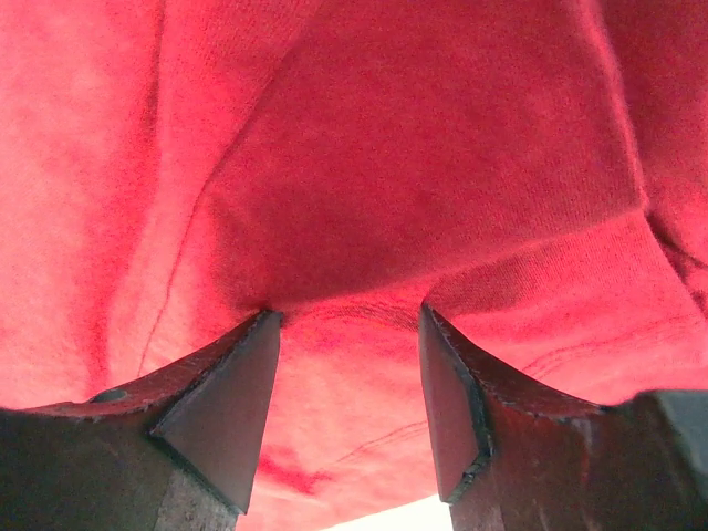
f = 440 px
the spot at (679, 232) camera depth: 132 mm
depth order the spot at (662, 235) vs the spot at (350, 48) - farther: The spot at (662, 235)
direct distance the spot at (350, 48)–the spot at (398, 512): 237 mm
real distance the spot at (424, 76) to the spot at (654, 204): 78 mm
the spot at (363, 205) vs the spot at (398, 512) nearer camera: The spot at (363, 205)
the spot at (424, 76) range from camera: 105 mm
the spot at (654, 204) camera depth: 126 mm
